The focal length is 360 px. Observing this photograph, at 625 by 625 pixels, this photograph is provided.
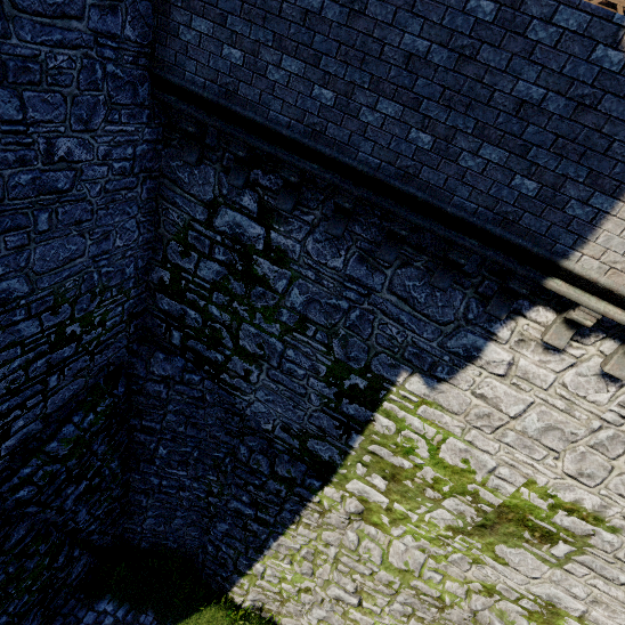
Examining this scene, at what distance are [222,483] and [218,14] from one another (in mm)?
10598

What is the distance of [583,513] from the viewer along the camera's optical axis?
7.14m

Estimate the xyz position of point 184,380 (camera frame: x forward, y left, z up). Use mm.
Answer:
(9509, 3212, -1690)

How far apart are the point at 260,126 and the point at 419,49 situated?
247 cm

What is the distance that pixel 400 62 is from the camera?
4.47m

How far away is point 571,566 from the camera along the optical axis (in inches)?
309

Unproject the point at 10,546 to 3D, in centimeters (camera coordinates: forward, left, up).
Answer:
(818, 623, -484)

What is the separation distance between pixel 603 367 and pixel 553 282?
181cm

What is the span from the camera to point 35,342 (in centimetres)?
670

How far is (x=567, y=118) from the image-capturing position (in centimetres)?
409

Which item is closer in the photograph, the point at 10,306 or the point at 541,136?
the point at 541,136

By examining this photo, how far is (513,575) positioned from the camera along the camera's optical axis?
8640 mm

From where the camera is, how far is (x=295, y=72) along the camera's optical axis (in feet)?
16.4

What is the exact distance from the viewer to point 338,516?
9.76 meters

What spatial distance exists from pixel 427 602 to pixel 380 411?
19.5 ft

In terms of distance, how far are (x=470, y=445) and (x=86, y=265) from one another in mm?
8148

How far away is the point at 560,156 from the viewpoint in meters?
4.28

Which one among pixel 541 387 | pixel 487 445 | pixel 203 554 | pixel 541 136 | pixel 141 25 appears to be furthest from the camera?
pixel 203 554

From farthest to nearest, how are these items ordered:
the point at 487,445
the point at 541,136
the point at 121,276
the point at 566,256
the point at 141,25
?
the point at 121,276 → the point at 487,445 → the point at 141,25 → the point at 566,256 → the point at 541,136

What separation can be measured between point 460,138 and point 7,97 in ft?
18.2

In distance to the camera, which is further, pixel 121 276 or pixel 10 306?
pixel 121 276

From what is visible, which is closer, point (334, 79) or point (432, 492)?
point (334, 79)

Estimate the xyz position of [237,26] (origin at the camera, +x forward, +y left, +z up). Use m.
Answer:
(5.01, 1.05, 4.04)
